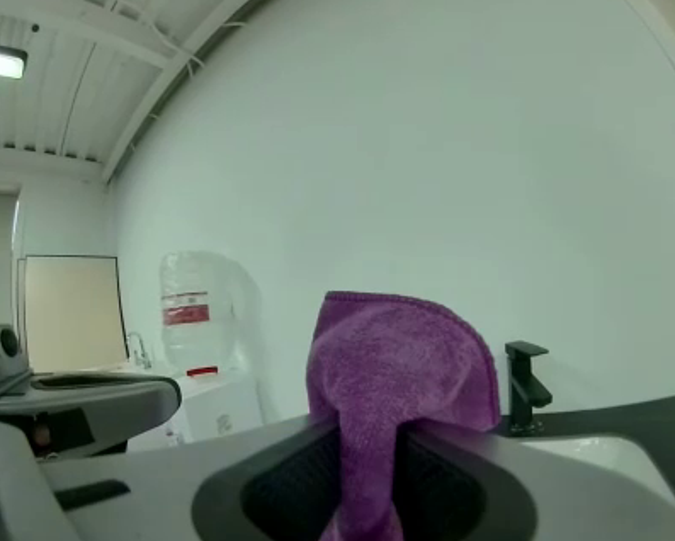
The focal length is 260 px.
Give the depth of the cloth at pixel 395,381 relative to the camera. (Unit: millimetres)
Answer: ~89 millimetres
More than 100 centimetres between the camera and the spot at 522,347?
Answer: no
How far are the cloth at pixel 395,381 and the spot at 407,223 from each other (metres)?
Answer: ~0.592 metres
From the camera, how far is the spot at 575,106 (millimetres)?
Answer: ~406 millimetres
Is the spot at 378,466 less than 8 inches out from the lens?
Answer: yes
